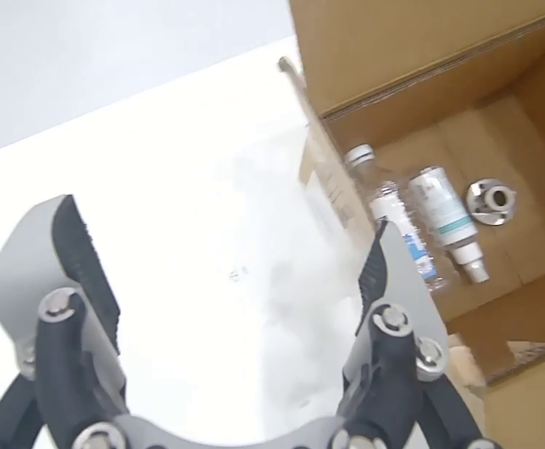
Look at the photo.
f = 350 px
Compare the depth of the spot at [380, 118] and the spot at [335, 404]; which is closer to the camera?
The spot at [380, 118]
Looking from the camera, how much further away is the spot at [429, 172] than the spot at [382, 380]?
33.2 centimetres
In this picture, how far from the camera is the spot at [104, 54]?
111.5 centimetres
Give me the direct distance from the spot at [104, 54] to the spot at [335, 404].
124.5 centimetres
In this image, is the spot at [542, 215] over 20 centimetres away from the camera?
Yes
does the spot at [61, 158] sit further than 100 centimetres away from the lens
No
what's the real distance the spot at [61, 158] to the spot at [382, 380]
49.4 centimetres
